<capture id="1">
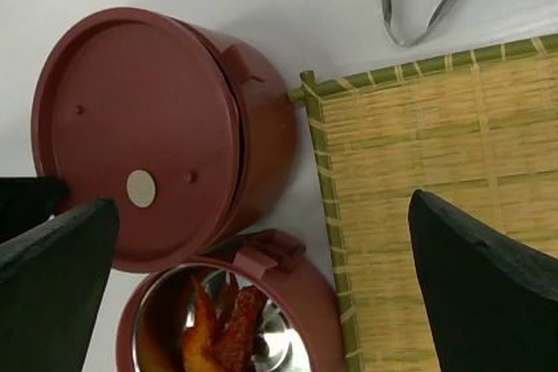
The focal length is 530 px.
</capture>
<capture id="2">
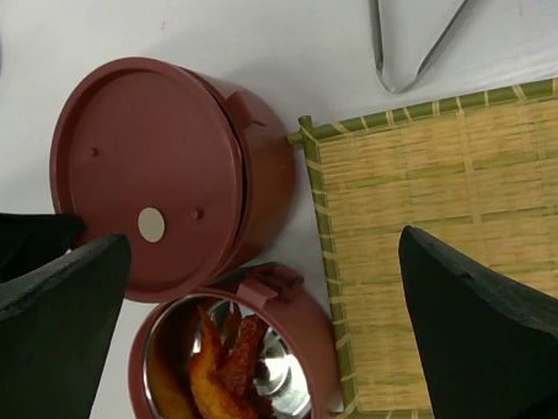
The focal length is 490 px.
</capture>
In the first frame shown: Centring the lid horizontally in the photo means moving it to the right.
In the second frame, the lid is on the left.
